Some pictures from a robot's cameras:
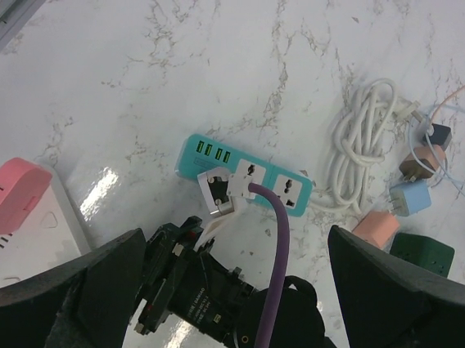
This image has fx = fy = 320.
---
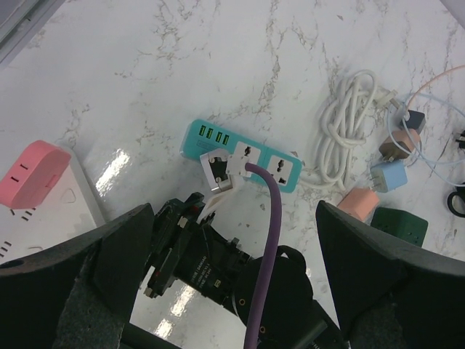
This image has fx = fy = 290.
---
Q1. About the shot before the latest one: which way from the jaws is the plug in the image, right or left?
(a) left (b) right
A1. a

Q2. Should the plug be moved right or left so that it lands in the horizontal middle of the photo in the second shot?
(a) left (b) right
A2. b

